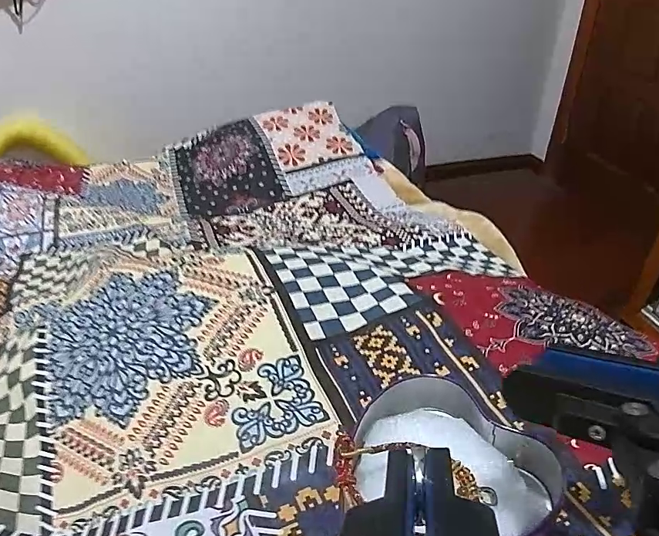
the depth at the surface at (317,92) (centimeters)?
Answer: It's 147.5 cm away.
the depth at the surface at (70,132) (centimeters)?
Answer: Roughly 115.8 cm.
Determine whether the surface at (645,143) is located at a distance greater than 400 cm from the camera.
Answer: No.
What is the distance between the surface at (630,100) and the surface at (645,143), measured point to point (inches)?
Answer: That's roughly 7.4 in.
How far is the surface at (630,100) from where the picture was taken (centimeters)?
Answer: About 152.9 cm.
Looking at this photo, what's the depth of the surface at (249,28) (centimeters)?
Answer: It's roughly 125.4 cm from the lens.
